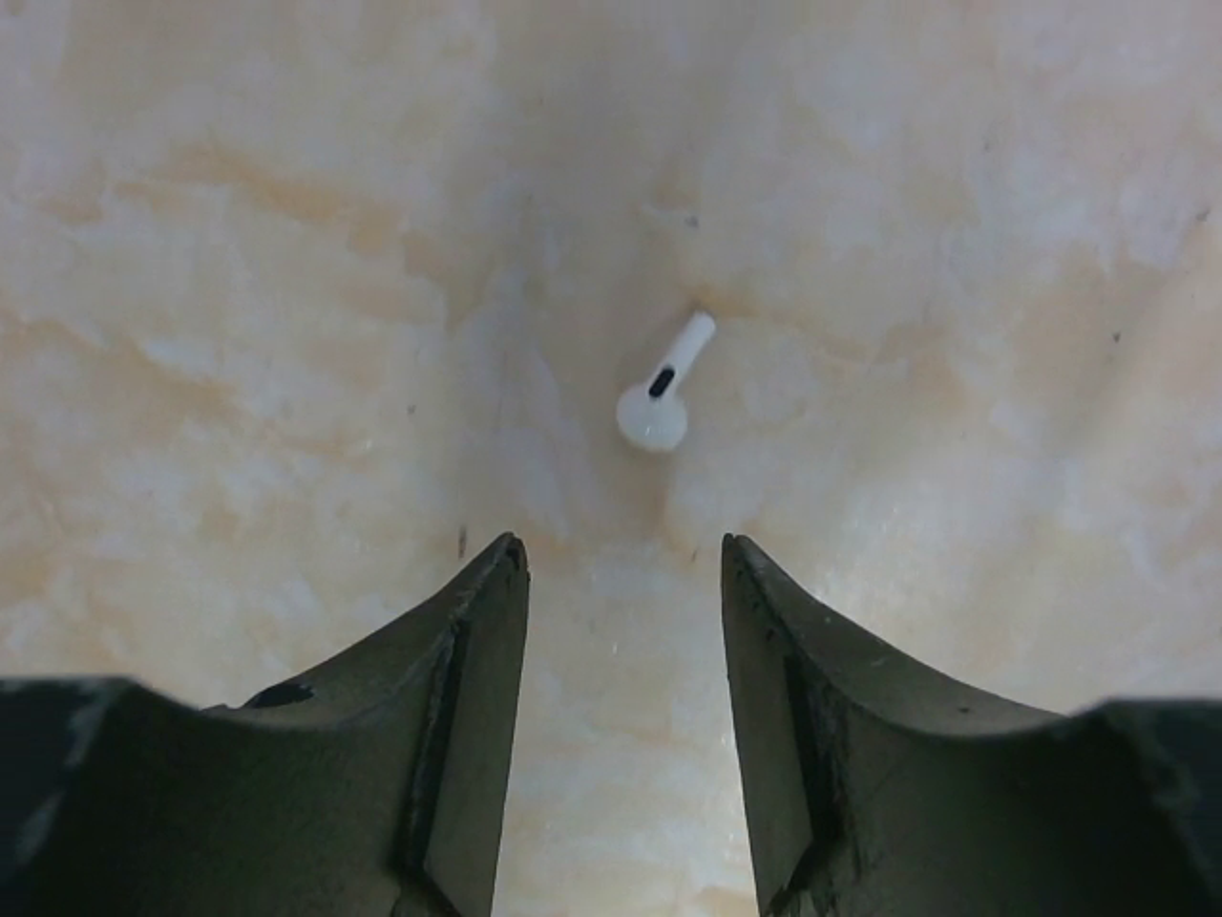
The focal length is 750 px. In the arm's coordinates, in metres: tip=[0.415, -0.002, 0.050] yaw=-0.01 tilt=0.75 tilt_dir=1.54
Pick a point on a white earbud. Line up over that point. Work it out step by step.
White earbud: at (652, 411)
Going straight down, the gripper lands at: (623, 523)
Error right in the image ≈ 0.007 m
Error up in the image ≈ 0.027 m
Image right, in the arm's axes = (cos(yaw), sin(yaw)) = (cos(-0.01), sin(-0.01)) = (1.000, -0.010)
Image up, in the arm's axes = (-sin(yaw), cos(yaw)) = (0.010, 1.000)
Move = error right * image right + error up * image up = 0.007 * (1.000, -0.010) + 0.027 * (0.010, 1.000) = (0.007, 0.027) m
Target = tip + move = (0.415, -0.002) + (0.007, 0.027) = (0.422, 0.025) m
Length of the move = sqrt(0.007^2 + 0.027^2) = 0.028 m
Lined up before the move (within 0.02 m)? 0.028 >= 0.02, so no
